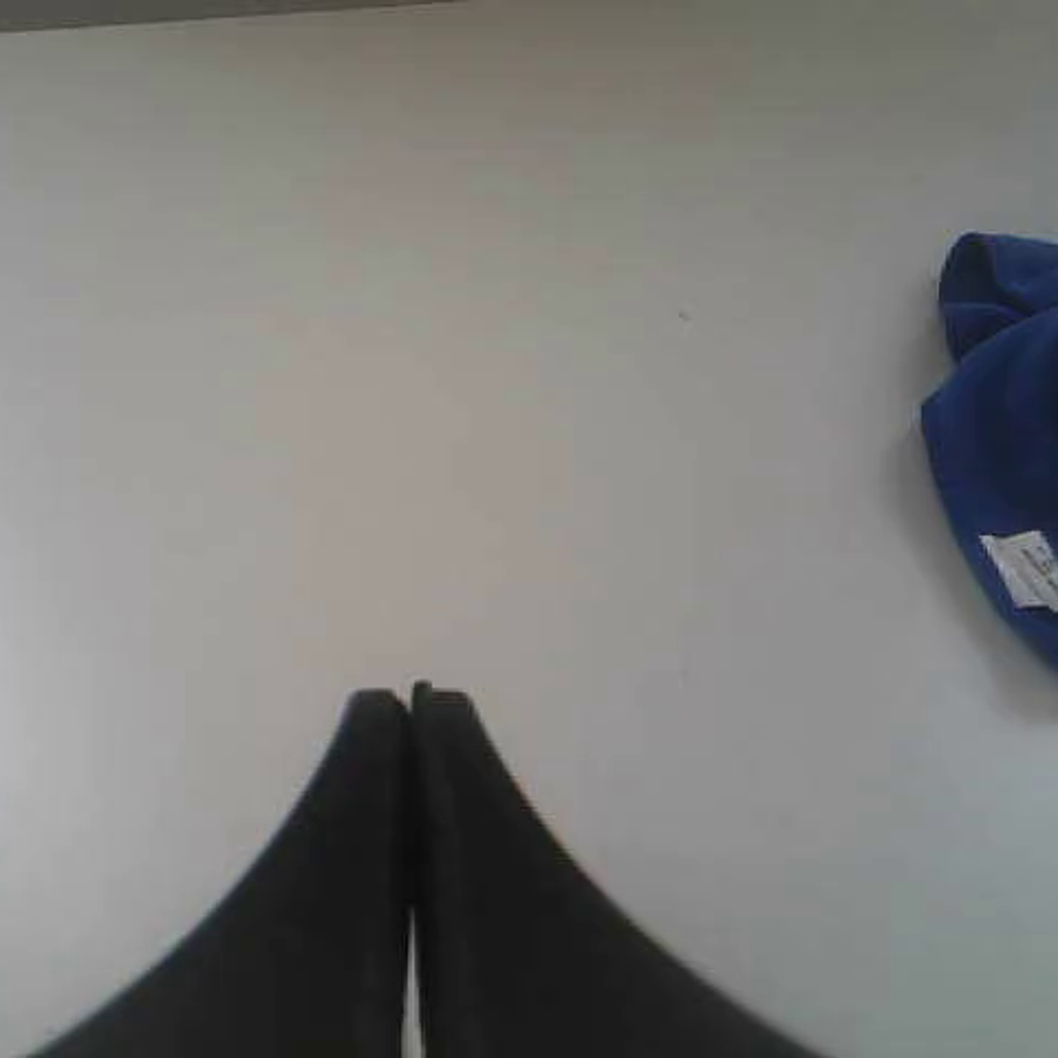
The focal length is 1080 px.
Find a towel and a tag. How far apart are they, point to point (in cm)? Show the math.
Towel: at (1028, 474), depth ≈ 31.1 cm
Tag: at (1032, 569), depth ≈ 29.2 cm
Gap in the image plane ≈ 2.7 cm
Depth gap = 31.1 − 29.2 = 1.9 cm
Distance = √(gap in the image plane² + depth gap²) = √(2.7² + 1.9²) = 3.3 cm
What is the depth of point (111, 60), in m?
0.62
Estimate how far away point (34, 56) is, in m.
0.64
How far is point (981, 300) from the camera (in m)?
0.38
